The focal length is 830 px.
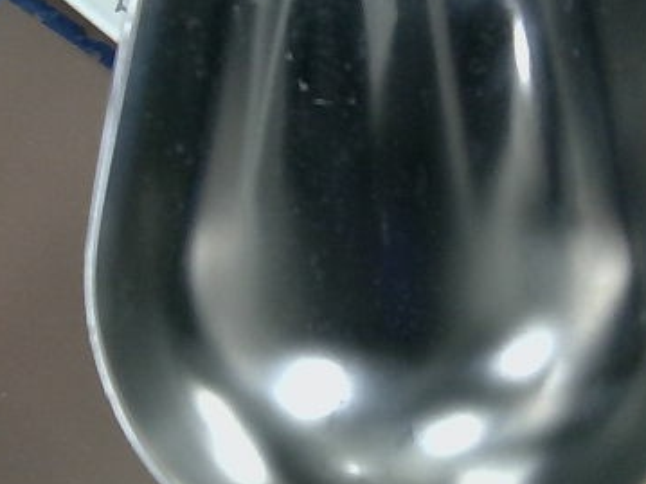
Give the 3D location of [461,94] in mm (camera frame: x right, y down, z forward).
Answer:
(26, -28, 158)

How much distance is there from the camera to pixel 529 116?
159 mm

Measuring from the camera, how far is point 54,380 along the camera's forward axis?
0.394 m

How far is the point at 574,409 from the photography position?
148mm

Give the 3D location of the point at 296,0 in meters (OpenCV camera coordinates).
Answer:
(-0.005, -0.045, 0.160)

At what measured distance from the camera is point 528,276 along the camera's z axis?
154mm

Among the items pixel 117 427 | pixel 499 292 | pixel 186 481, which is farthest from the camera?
pixel 117 427

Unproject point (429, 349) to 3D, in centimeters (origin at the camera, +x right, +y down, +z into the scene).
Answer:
(1.9, 1.9, 14.9)

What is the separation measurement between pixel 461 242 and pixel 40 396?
0.973ft

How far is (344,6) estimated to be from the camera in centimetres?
16.0

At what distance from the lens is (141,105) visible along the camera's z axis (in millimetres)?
154

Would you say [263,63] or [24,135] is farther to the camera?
[24,135]

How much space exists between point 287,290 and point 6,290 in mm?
287

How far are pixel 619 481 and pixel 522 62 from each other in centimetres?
7.9

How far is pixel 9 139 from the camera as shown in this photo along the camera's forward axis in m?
0.410

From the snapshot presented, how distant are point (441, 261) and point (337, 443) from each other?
0.038m

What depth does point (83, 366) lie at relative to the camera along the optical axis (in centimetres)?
39.5

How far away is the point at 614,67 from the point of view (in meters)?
0.159

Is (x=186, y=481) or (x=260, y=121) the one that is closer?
(x=186, y=481)

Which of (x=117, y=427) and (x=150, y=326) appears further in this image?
(x=117, y=427)

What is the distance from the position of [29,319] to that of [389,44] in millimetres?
293

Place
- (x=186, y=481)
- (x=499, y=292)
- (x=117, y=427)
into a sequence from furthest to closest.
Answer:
(x=117, y=427) > (x=499, y=292) > (x=186, y=481)

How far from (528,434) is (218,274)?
63 mm
